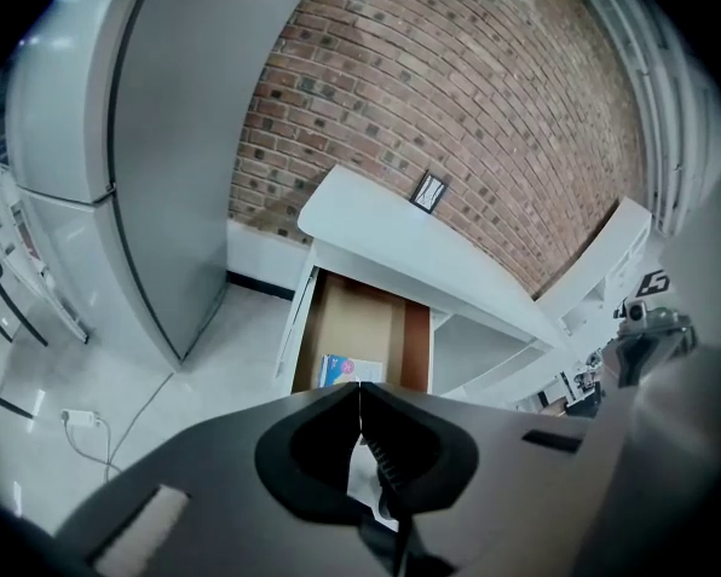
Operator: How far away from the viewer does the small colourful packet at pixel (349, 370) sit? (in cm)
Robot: The small colourful packet at pixel (349, 370) sits about 38.4 cm away.
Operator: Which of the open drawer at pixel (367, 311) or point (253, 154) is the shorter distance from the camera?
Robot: That would be the open drawer at pixel (367, 311).
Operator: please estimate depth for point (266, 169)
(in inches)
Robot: I'd estimate 24.0 in.
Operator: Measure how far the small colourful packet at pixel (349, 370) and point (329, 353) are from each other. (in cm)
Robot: roughly 5.7 cm
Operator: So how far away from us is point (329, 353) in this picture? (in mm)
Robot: 388 mm from the camera.
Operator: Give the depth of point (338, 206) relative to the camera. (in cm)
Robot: Point (338, 206) sits about 26.7 cm away.
